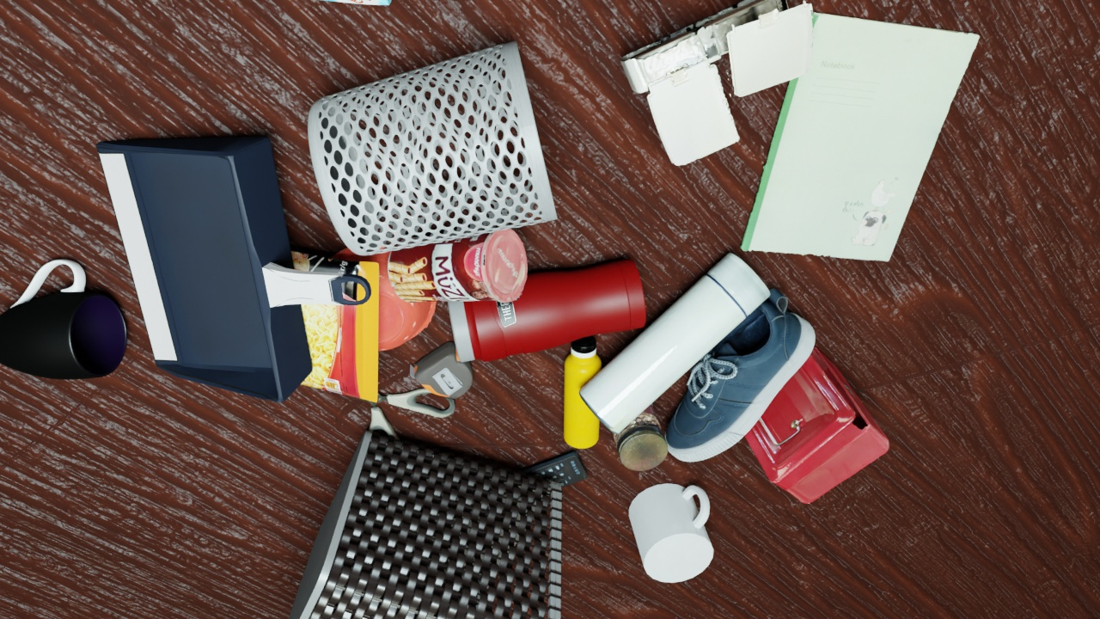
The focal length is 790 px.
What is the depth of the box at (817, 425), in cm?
92.0
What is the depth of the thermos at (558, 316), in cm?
84.7
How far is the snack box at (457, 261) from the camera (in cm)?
77.2
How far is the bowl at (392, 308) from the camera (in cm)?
82.9
